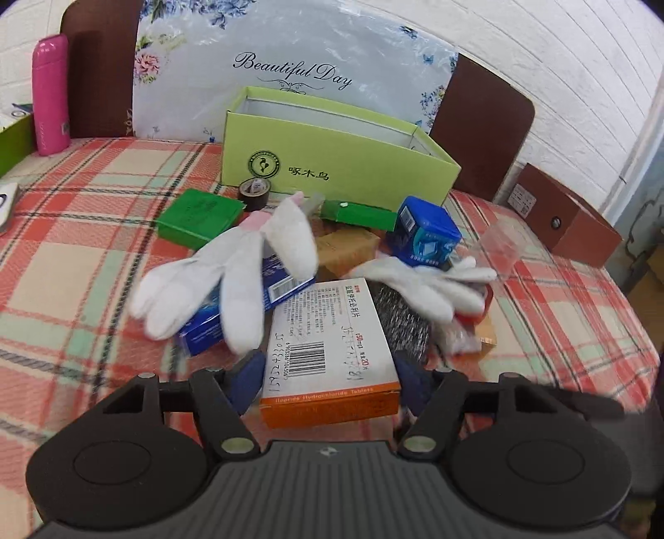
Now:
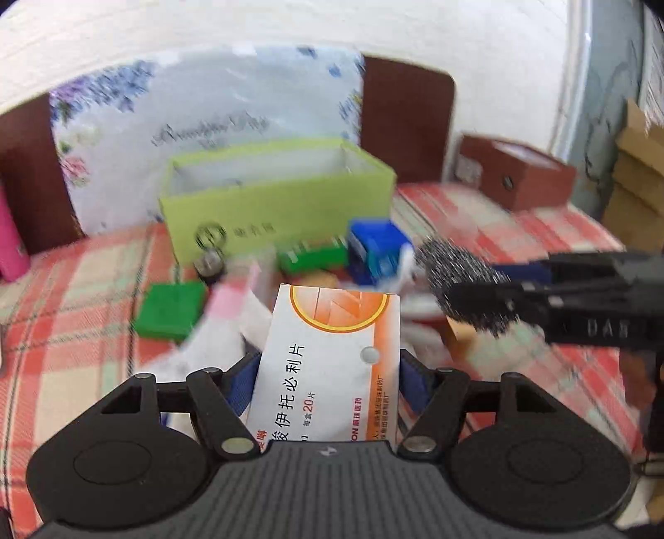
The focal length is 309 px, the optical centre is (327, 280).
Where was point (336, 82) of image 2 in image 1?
[426, 70]
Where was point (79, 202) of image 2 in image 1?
[138, 99]
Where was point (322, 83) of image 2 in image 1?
[413, 66]
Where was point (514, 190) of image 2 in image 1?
[559, 232]
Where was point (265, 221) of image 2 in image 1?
[323, 169]
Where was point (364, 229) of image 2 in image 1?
[419, 207]
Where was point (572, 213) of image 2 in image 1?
[604, 277]
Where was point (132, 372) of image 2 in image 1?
[137, 265]
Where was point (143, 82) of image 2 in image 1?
[243, 6]
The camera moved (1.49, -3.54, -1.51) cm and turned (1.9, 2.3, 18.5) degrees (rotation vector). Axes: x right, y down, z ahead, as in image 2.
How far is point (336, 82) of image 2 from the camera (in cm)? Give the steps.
Match in image 1: (426, 70)
Lens distortion: too large to triangulate
Estimated depth ≈ 41.1 cm
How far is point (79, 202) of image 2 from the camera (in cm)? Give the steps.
Match in image 1: (138, 99)
Lens distortion: too large to triangulate
Estimated depth ≈ 35.3 cm
